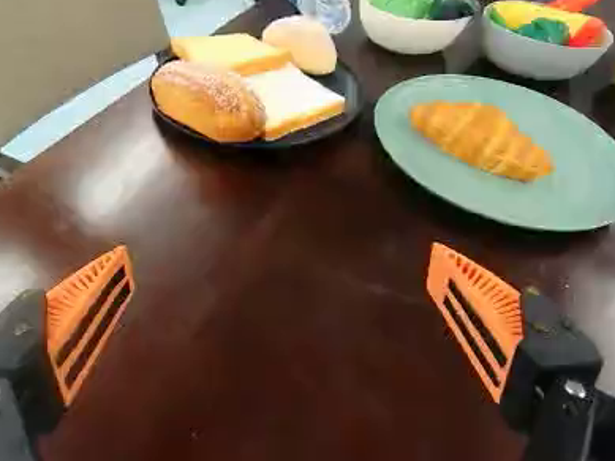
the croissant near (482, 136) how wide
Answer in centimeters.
6.4 cm
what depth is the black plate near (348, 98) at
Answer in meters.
0.465 m
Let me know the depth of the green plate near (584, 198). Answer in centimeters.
35.5 cm
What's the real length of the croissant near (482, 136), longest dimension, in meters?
0.141 m
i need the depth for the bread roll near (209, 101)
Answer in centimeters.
35.2 cm
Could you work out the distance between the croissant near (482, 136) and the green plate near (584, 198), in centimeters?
10.8 cm
